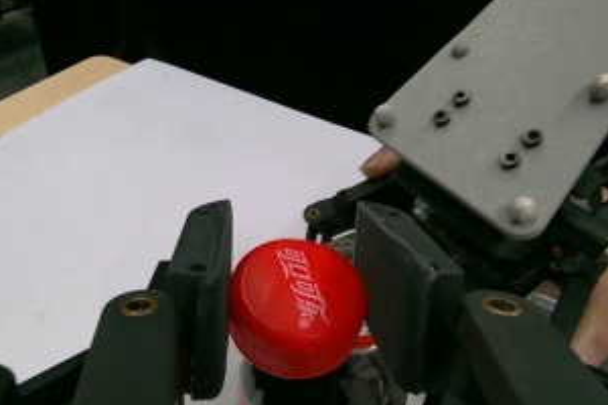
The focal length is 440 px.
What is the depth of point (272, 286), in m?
0.096
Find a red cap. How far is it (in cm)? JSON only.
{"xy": [296, 288], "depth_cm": 9.6}
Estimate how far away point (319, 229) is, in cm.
21.3
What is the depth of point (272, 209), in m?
0.442
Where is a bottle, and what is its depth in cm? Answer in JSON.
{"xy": [321, 401], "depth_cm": 15.4}
